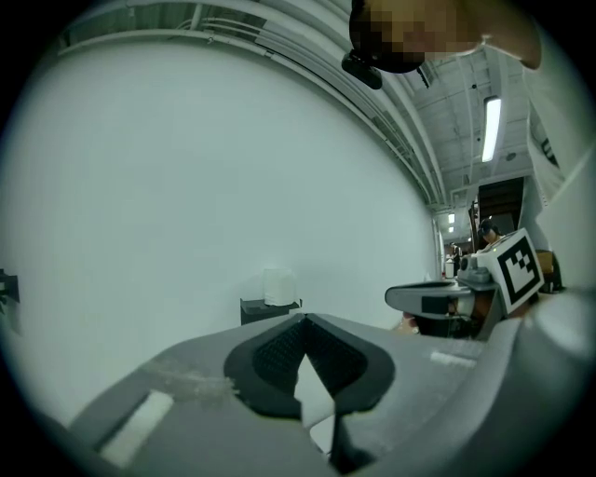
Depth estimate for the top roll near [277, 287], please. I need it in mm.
Approx. 358 mm
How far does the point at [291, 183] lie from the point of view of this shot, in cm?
Approx. 54.1 cm
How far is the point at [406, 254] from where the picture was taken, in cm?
Approx. 121.7 cm
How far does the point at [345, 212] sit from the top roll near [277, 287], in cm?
Approx. 53.1 cm
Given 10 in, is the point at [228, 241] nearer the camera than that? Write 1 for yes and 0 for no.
0
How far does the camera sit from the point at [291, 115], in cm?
Approx. 60.2 cm
